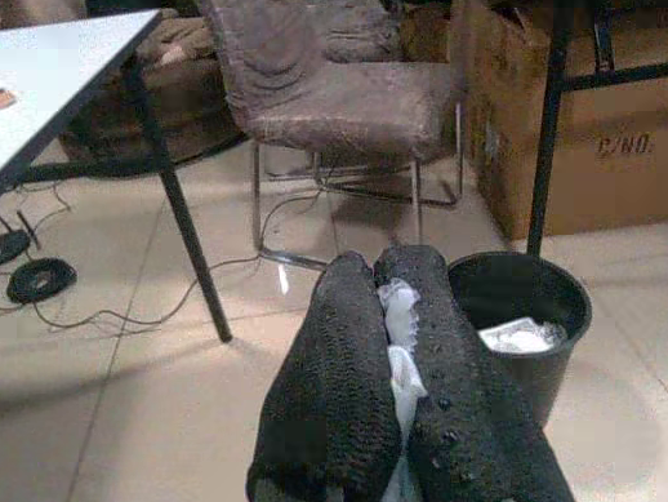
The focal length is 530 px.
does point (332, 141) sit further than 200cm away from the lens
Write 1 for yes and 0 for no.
0

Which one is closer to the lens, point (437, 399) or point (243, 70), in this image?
point (437, 399)

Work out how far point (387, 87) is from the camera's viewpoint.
115.9cm

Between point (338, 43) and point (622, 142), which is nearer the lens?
point (622, 142)

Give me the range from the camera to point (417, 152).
101.5cm

